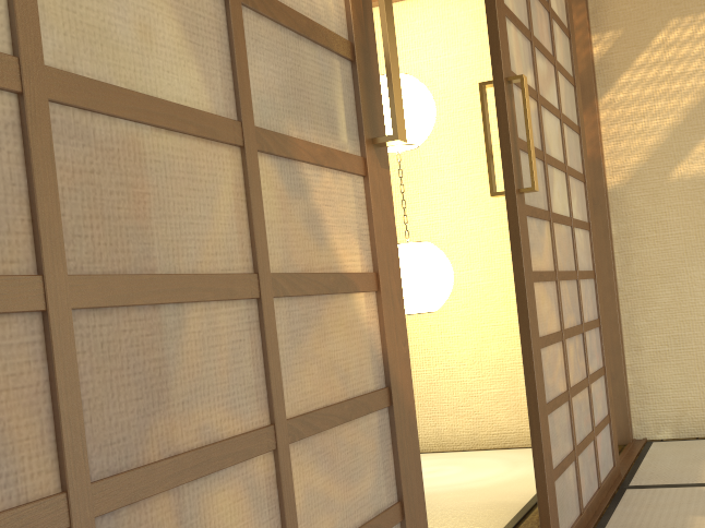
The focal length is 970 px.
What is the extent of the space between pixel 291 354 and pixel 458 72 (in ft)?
12.1

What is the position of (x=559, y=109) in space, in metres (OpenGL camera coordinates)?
(0.70, 0.52, -3.27)

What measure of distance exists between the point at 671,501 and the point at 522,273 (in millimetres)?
1135

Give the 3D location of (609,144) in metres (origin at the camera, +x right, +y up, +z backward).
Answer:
(1.19, 0.55, -4.47)

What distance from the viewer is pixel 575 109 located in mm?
3617

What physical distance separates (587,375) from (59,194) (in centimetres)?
263

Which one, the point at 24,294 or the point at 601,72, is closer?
the point at 24,294

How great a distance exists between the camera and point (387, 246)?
1561 millimetres

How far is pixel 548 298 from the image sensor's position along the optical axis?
2765 mm

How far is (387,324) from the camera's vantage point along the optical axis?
1.52 meters

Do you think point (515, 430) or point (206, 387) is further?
point (515, 430)

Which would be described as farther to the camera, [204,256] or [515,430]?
[515,430]

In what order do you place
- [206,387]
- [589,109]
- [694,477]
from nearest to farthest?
[206,387] < [694,477] < [589,109]

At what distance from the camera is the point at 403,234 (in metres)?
4.83

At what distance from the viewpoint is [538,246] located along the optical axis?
2.72 metres

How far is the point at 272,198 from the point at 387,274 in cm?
37

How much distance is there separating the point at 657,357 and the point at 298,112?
3.45 metres

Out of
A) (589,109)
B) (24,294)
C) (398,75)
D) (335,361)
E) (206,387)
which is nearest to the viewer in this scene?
(24,294)

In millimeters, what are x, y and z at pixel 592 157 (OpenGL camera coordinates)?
(1091, 484, -4400)

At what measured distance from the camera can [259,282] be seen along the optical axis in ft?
3.78

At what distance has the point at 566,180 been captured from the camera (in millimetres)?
3253

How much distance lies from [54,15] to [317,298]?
1.81ft

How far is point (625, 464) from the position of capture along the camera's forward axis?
12.6 feet
